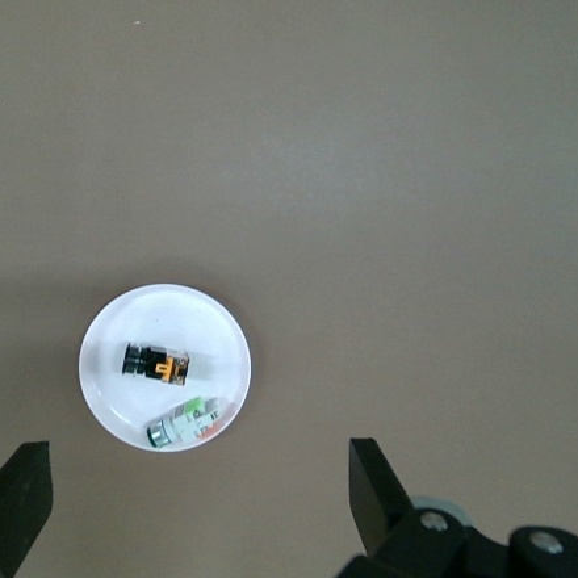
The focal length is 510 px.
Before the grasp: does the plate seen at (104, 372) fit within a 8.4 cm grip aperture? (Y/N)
N

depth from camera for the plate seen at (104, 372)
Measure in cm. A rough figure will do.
56

